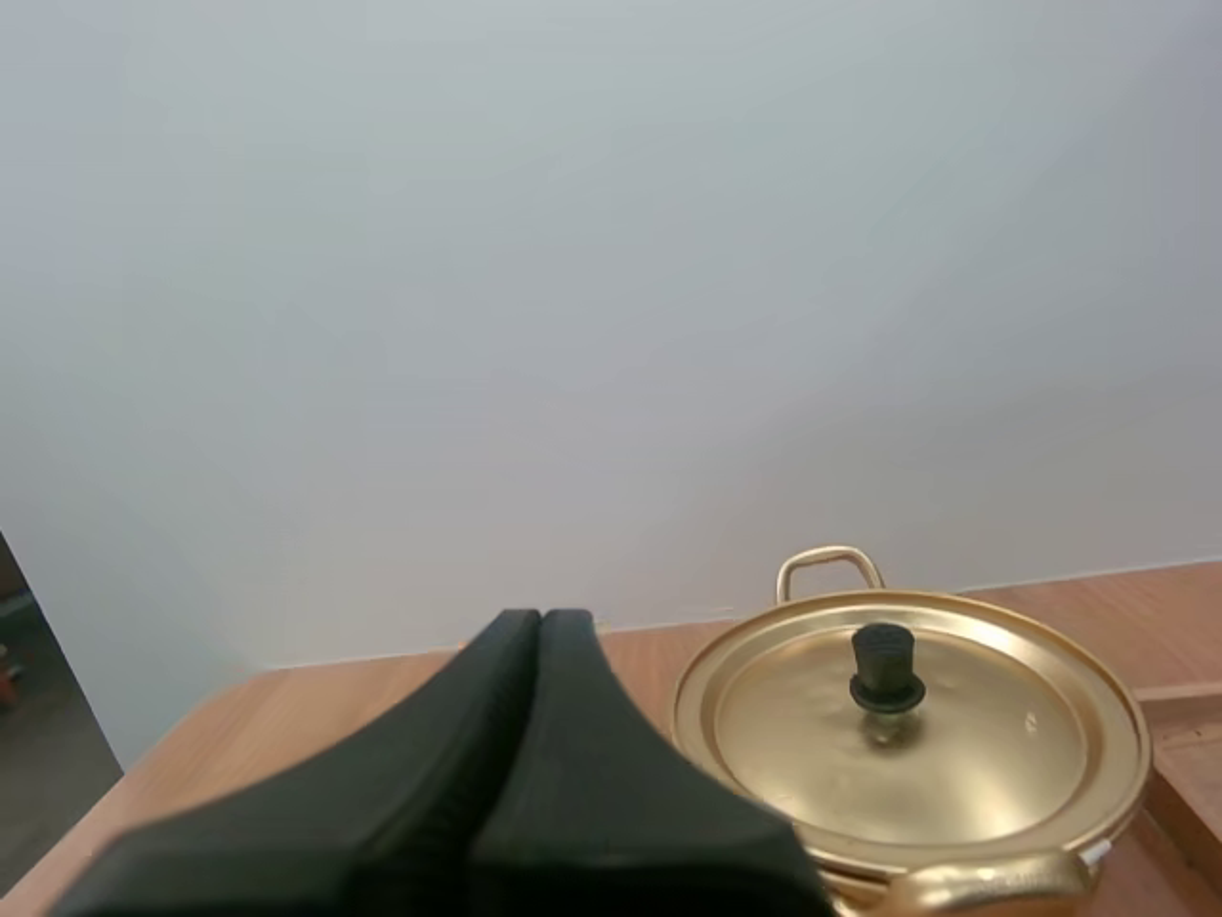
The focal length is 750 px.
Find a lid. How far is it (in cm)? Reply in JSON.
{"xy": [948, 734], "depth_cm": 26.5}
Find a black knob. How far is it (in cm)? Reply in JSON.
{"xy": [884, 686], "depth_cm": 28.1}
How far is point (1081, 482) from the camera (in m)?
0.467
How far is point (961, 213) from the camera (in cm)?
42.3
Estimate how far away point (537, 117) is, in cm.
41.8
